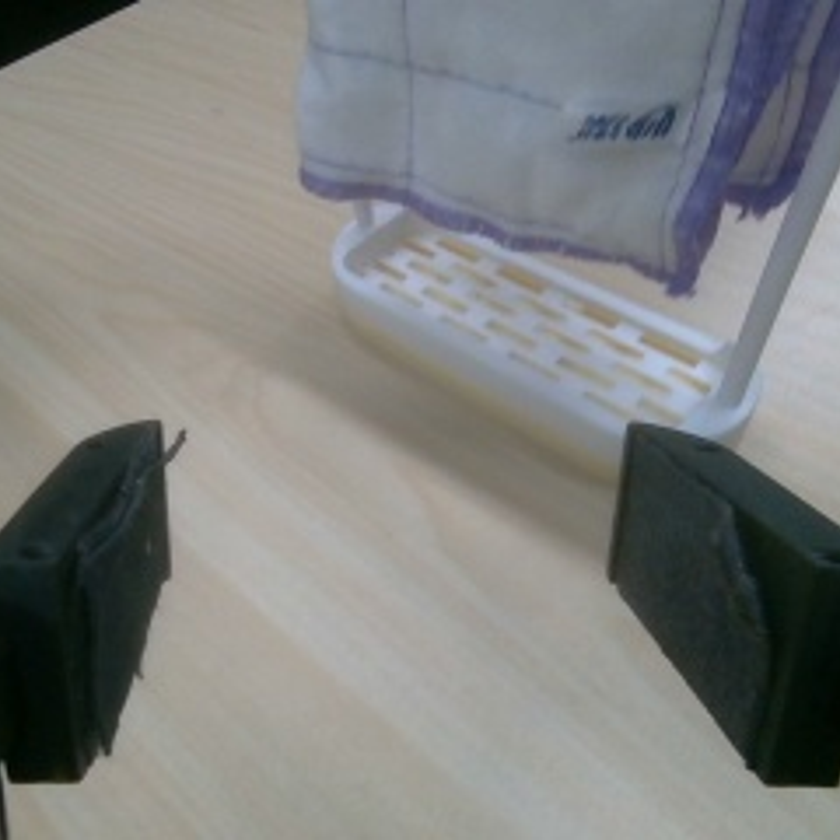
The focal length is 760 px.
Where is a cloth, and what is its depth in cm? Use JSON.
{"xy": [565, 124], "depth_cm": 18.0}
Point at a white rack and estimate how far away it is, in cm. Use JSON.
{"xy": [572, 358], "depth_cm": 27.1}
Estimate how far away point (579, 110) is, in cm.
17.7
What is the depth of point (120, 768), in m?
0.21
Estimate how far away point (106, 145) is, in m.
0.44
